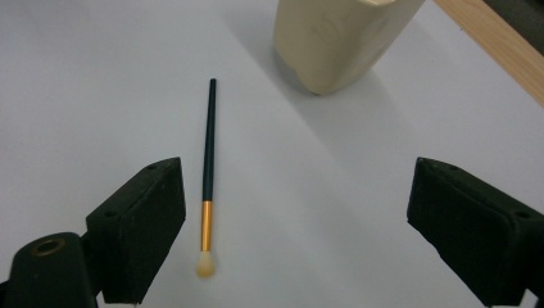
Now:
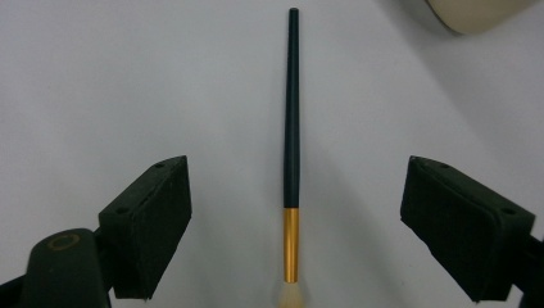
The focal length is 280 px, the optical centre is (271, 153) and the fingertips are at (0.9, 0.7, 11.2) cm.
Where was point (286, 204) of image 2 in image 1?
[203, 199]
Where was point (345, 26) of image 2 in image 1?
[247, 89]
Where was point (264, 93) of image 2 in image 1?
[192, 128]
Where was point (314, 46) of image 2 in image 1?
[226, 101]
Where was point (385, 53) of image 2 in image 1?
[272, 105]
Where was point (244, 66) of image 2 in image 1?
[179, 112]
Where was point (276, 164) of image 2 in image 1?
[198, 173]
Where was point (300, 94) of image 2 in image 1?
[216, 129]
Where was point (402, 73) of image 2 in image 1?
[282, 117]
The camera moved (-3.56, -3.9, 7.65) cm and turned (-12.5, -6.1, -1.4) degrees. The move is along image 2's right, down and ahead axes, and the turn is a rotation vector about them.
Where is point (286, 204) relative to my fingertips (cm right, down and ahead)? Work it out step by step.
In image 1: (203, 199)
Lens distortion: small
With the camera's turn undone = (203, 199) rotated by (12.5, 6.1, 1.4) degrees = (234, 136)
Shift in y = 136 − 204 = -68 px
Pixels from centre = 136 − 153 = -17 px
Depth = (focal length × move down − pixels from centre × move ahead) / shift = (280 × (-3.9) − (-17) × 7.65) / (-68) = (-1092 − (-130.05)) / (-68) = -961.95 / (-68) = 14.1 cm
Right of the camera = (x − centre x) × depth / focal length = (286 − 271) × 14.1 / 280 = 0.8 cm
Down from the camera = (y − centre y) × depth / focal length = (204 − 153) × 14.1 / 280 = 2.6 cm
From the fingertips = (right, down, depth) − fingertips = (0.8, 2.6, 14.1) − (0.9, 0.7, 11.2) = (-0.1, 1.9, 2.9) cm
Between the fingers? no
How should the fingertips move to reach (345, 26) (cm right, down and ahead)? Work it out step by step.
In image 1: (247, 89)
Lens distortion: small
With the camera's turn undone = (247, 89) rotated by (12.5, 6.1, 1.4) degrees = (279, 20)
Shift in x = 279 − 345 = -66 px
Pixels from centre = 279 − 271 = 8 px
Depth = (focal length × move right − pixels from centre × move ahead) / shift = (280 × (-3.56) − 8 × 7.65) / (-66) = (-996.8 − 61.2) / (-66) = -1058 / (-66) = 16.0 cm
Right of the camera = (x − centre x) × depth / focal length = (345 − 271) × 16.0 / 280 = 4.2 cm
Down from the camera = (y − centre y) × depth / focal length = (26 − 153) × 16.0 / 280 = -7.3 cm
From the fingertips = (right, down, depth) − fingertips = (4.2, -7.3, 16.0) − (0.9, 0.7, 11.2) = (3.3, -8.0, 4.8) cm
Between the fingers? no
